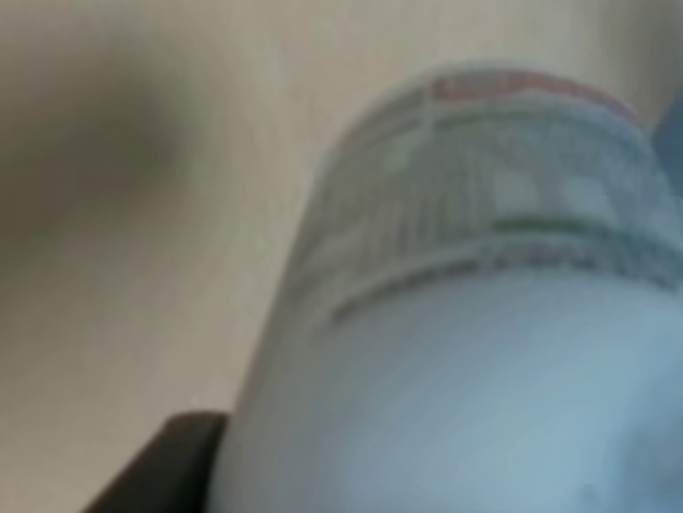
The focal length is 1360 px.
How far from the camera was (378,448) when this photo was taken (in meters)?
0.10

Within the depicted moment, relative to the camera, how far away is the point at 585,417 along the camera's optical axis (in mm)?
93

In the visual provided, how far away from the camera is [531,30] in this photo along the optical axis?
0.42 metres

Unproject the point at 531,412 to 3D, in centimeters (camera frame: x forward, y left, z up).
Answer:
(9.3, -1.3, -1.1)

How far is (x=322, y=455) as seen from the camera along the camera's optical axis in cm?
9.7

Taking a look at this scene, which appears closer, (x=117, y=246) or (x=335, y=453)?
(x=335, y=453)

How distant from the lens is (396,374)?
0.10 metres

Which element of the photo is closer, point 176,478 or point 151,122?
point 176,478

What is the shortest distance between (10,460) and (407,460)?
20.0cm

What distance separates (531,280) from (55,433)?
0.662ft

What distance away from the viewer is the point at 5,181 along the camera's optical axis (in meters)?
0.27

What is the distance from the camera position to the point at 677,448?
0.09 metres

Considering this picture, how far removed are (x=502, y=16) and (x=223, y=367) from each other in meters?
0.15

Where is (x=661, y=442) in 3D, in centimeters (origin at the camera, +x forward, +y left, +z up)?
(9.3, -2.2, -1.3)

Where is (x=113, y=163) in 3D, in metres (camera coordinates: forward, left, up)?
(0.294, 0.048, 0.020)

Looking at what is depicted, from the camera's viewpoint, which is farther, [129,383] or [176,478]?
[129,383]

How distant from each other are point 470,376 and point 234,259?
0.23m

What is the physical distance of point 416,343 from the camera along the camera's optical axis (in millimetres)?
100

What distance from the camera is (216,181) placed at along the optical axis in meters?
0.32

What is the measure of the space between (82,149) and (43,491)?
69 mm

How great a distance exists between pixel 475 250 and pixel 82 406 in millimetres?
199
